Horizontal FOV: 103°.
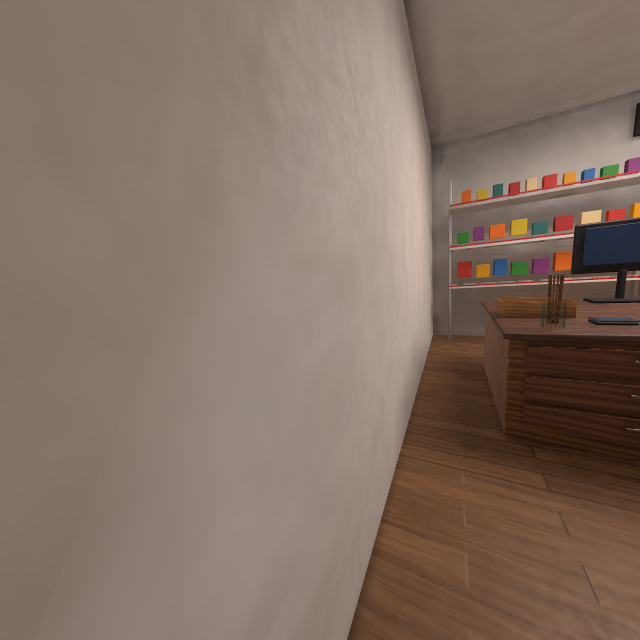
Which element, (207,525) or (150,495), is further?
(207,525)

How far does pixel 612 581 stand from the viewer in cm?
104.1

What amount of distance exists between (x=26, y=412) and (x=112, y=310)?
4.55 inches

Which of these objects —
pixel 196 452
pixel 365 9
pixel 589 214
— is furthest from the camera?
pixel 589 214

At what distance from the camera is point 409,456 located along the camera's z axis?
1828mm

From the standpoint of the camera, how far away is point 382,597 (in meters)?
1.054

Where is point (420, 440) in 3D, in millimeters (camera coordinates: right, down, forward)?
(790, 947, 1987)

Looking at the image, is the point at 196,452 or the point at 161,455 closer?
the point at 161,455

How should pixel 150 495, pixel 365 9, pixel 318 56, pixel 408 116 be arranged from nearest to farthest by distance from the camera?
1. pixel 150 495
2. pixel 318 56
3. pixel 365 9
4. pixel 408 116

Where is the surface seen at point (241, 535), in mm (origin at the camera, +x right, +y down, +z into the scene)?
(-145, 398, 467)

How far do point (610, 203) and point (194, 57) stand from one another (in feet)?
18.126

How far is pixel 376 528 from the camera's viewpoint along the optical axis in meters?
1.306

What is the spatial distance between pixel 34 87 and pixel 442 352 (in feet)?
14.278

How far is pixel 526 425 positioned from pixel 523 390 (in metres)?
0.259

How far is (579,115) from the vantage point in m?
3.564

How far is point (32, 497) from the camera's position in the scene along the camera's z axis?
0.234 metres

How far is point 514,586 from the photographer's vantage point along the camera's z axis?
1.052 m

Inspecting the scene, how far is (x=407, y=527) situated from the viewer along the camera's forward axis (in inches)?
52.35

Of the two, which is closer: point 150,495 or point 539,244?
point 150,495

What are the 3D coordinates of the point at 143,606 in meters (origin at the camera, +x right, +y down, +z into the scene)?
(-0.223, 0.361, 0.319)

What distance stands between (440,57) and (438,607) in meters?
4.087

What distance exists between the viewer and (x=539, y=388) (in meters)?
1.754

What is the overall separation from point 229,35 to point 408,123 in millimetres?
2306
